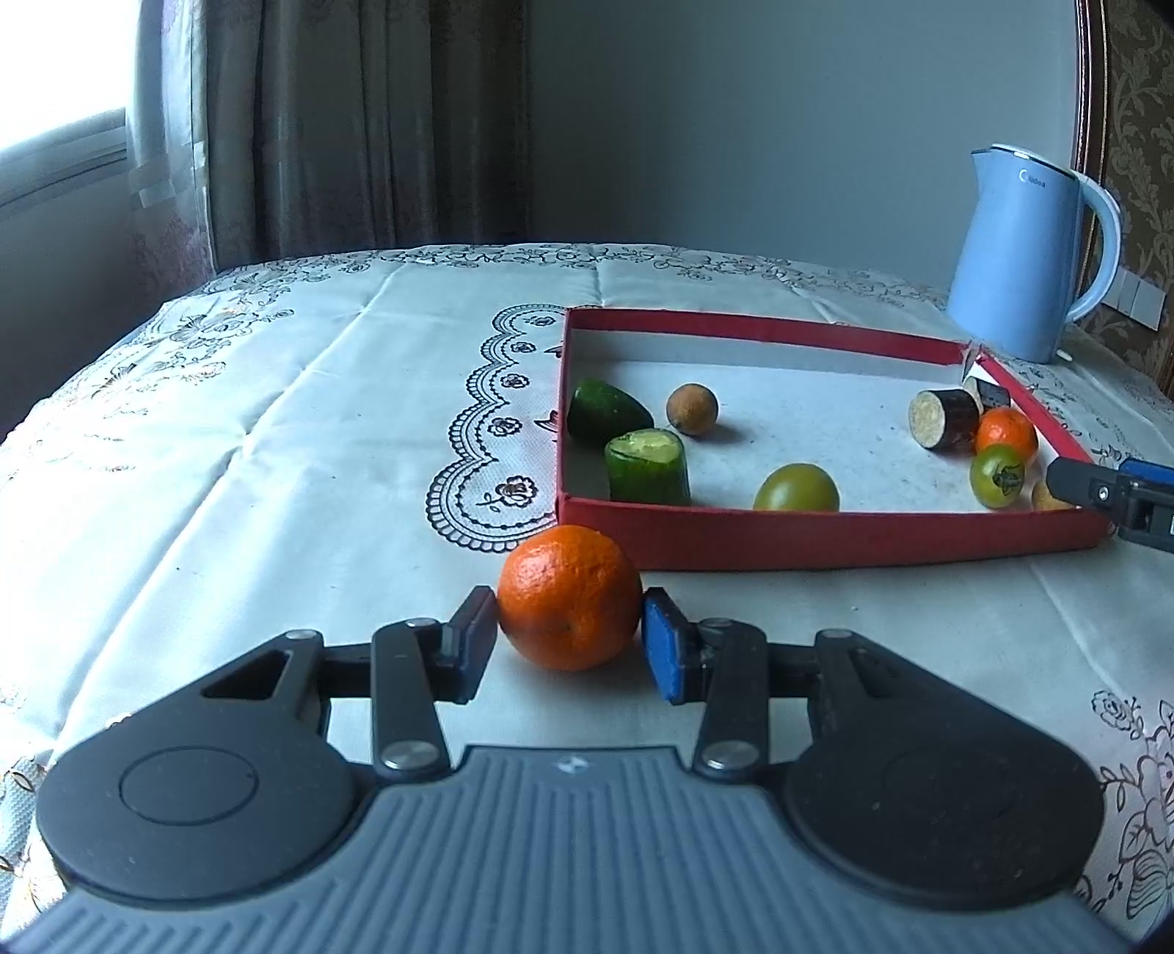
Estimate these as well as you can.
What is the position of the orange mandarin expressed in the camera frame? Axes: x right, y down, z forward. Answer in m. (-0.001, 0.033, 0.136)
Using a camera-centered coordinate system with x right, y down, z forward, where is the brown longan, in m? (0.058, -0.028, 0.261)
